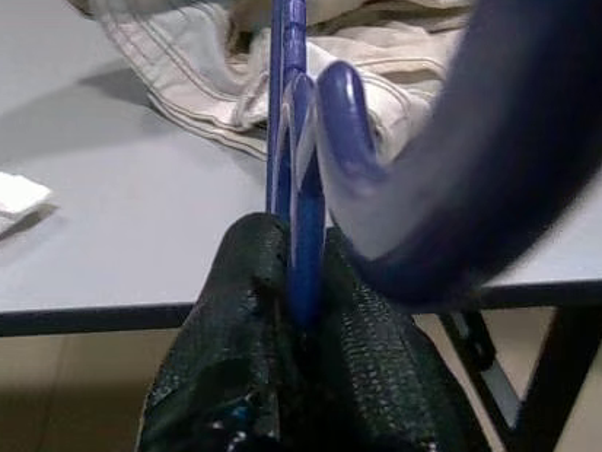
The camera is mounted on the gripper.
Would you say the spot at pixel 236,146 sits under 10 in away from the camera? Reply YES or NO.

NO.

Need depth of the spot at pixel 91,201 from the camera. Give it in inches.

13.1 in.

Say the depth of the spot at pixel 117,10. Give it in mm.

384 mm.

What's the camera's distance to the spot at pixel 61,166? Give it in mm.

363 mm.

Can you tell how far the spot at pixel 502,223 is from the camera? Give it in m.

0.060 m.

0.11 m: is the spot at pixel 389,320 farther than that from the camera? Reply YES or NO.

NO.

